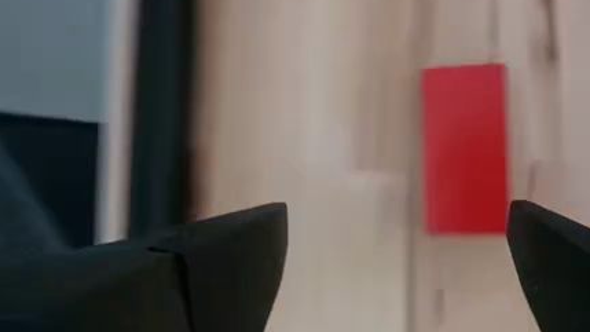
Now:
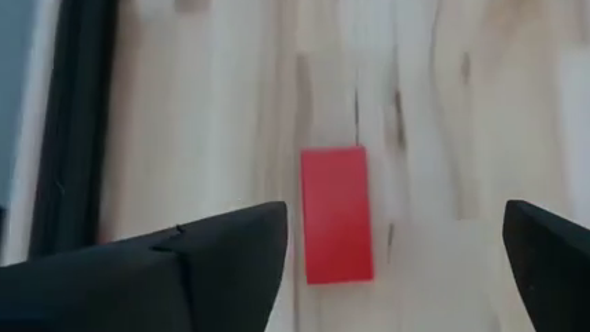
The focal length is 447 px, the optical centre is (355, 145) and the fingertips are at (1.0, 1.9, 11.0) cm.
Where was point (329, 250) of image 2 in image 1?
[453, 192]
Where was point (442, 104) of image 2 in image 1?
out of view
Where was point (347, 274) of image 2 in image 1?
[474, 224]
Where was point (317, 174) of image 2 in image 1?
[440, 99]
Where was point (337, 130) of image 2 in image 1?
[467, 42]
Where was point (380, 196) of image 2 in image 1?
[521, 128]
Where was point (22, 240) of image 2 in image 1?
[119, 179]
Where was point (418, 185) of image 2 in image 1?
[573, 116]
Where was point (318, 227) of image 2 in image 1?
[441, 165]
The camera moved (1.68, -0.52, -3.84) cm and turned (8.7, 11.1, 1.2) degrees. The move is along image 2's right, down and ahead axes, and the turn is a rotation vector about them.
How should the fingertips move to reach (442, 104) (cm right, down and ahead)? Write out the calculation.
In image 1: out of view, so can't triangulate
Depth ≈ 21.8 cm
Right of the camera = (x - centre x) × depth / focal length = (442 - 355) × 21.8 / 447 = 4.2 cm
Down from the camera = (y - centre y) × depth / focal length = (104 - 145) × 21.8 / 447 = -2.0 cm
Offset = (right, down, depth) - fingertips = (4.2, -2.0, 21.8) - (1.0, 1.9, 11.0) = (3.2, -3.9, 10.8) cm
Between the fingers? no
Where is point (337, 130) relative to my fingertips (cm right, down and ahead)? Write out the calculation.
In image 1: (467, 42)
Lens distortion: small
Without the rotation = (467, 42) rotated by (-8.7, -11.1, -1.2) degrees = (375, 112)
Disparity in x = 375 - 337 = 38 px
Pixels from centre = 375 - 355 = 20 px
Depth = (focal length × move right - pixels from centre × move ahead) / disparity = (447 × 1.68 - 20 × (-3.84)) / 38 = (750.96 - (-76.8)) / 38 = 827.76 / 38 = 21.8 cm
Right of the camera = (x - centre x) × depth / focal length = (337 - 355) × 21.8 / 447 = -0.9 cm
Down from the camera = (y - centre y) × depth / focal length = (130 - 145) × 21.8 / 447 = -0.7 cm
Offset = (right, down, depth) - fingertips = (-0.9, -0.7, 21.8) - (1.0, 1.9, 11.0) = (-1.9, -2.6, 10.8) cm
Between the fingers? no
